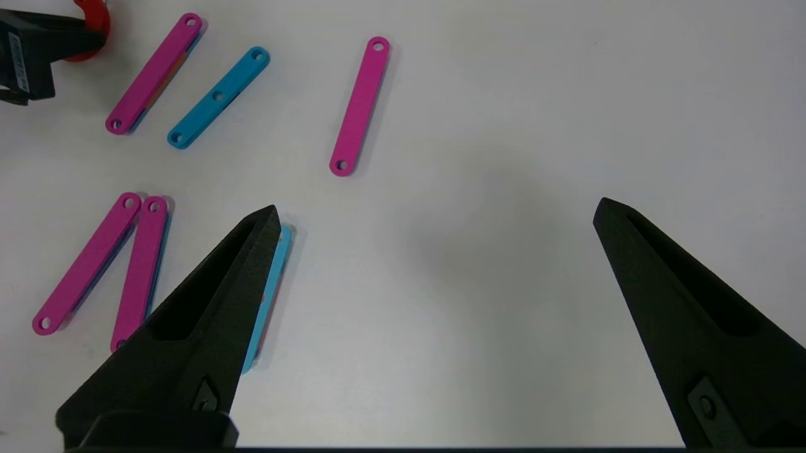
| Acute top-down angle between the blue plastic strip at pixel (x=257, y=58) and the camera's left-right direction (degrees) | 51 deg |
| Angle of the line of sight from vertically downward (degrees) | 12 deg |
